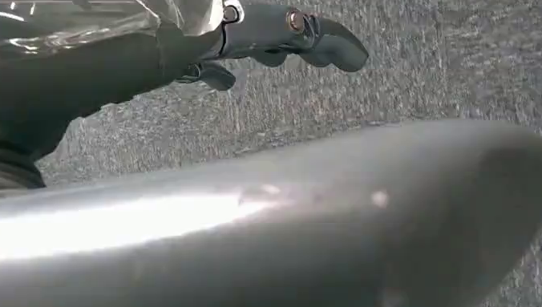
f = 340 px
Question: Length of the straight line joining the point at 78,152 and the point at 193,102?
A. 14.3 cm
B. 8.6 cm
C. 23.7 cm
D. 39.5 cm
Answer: D

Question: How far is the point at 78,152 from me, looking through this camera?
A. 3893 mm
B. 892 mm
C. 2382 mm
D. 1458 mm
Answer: B

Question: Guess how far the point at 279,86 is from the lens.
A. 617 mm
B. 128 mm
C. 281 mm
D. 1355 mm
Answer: A

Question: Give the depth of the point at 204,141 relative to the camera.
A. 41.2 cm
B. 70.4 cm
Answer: B

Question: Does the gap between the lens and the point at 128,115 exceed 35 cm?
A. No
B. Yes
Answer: B

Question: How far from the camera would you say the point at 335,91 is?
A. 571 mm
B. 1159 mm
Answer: A

